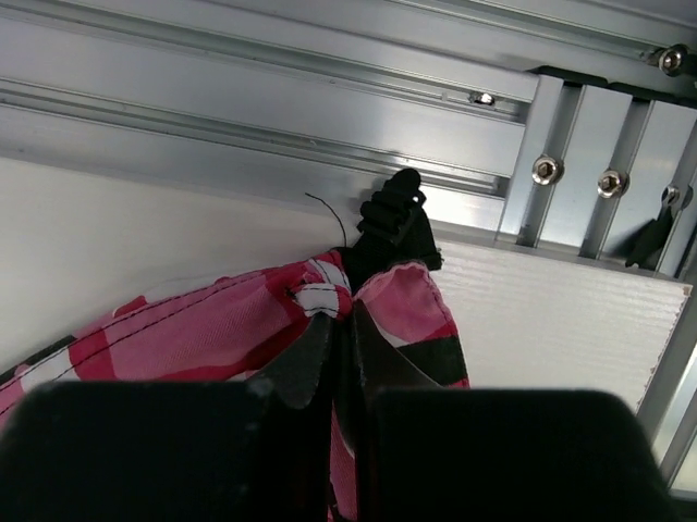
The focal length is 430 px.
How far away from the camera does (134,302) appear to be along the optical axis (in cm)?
16.4

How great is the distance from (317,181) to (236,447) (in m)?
0.136

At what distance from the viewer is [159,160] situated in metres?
0.158

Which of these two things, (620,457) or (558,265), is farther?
(558,265)

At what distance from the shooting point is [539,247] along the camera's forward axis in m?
0.181

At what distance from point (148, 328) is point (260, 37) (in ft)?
0.382

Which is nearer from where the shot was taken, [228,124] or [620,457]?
[620,457]

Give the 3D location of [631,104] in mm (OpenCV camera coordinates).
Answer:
(113, -63, 170)

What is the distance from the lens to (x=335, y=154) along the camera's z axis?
0.539 ft

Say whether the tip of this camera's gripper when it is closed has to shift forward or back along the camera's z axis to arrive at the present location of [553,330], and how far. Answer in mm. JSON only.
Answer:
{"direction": "forward", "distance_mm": 29}

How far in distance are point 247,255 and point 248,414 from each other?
13.1cm

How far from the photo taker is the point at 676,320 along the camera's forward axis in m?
0.177

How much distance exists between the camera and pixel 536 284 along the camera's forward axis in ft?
0.566

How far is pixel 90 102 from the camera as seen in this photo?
15.3 cm

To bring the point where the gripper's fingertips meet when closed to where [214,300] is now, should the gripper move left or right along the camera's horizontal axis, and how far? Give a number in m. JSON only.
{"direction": "left", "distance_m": 0.048}

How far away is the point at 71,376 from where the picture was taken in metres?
0.162

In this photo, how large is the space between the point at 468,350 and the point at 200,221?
12.1cm

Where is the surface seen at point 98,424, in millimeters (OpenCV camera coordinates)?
(-19, 12, 32)

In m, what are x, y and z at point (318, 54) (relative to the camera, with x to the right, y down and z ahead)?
(-0.012, -0.076, 0.156)

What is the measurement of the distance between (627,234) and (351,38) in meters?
0.141

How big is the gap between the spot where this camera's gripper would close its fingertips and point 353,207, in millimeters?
45

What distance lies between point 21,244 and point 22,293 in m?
0.020

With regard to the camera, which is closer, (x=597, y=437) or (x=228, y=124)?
(x=597, y=437)

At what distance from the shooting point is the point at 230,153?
0.159 metres

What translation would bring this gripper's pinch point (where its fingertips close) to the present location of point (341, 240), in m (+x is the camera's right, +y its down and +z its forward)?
(-0.001, -0.026, 0.019)
